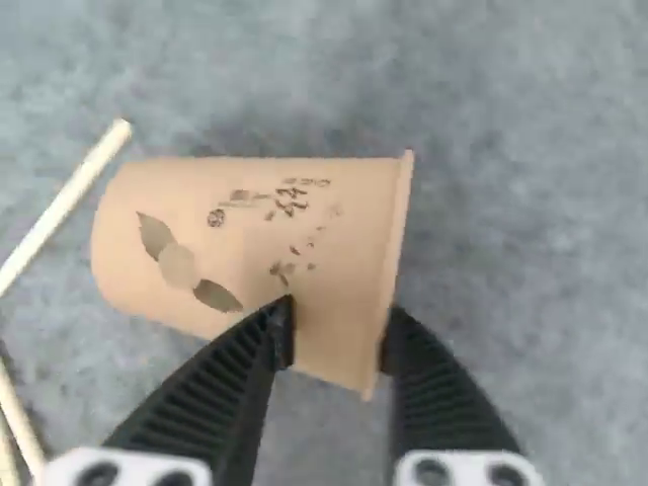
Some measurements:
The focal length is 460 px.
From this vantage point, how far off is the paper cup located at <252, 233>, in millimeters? Close to 135 mm.
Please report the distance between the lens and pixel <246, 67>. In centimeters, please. About 17.8 cm.
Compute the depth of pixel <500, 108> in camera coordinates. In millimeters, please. Roughly 172 mm.
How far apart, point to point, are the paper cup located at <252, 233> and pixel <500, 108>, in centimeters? Around 10.6 cm, point to point.
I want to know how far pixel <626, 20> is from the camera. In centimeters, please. It's about 17.2 cm away.
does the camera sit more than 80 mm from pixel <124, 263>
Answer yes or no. Yes.
